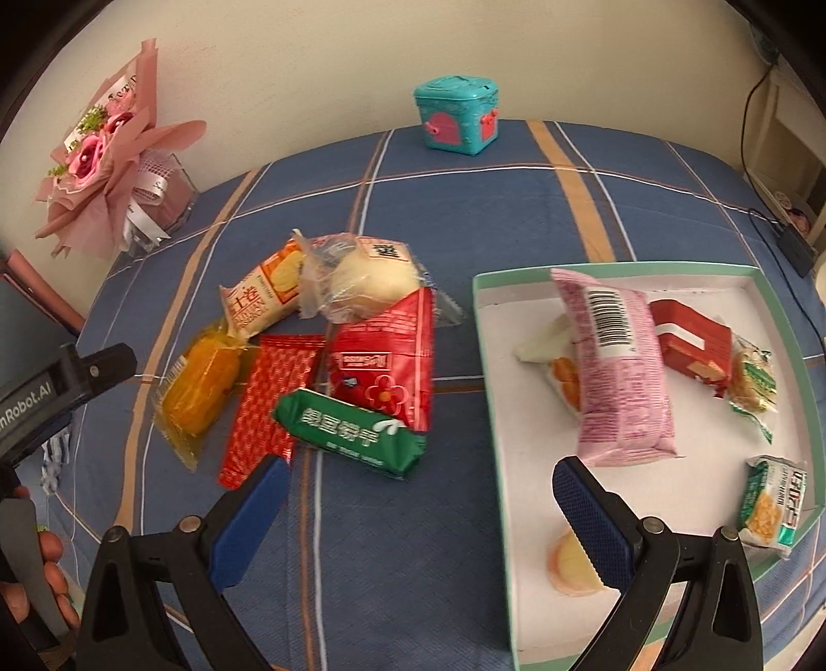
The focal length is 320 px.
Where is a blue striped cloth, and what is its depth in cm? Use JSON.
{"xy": [465, 196], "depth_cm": 26.0}
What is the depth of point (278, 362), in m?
0.207
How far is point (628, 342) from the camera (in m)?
0.123
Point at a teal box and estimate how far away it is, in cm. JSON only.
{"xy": [457, 114], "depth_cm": 25.4}
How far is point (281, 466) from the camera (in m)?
0.095
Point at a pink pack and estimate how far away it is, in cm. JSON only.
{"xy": [615, 367], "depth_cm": 12.1}
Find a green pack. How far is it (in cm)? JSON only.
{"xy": [351, 431], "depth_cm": 14.6}
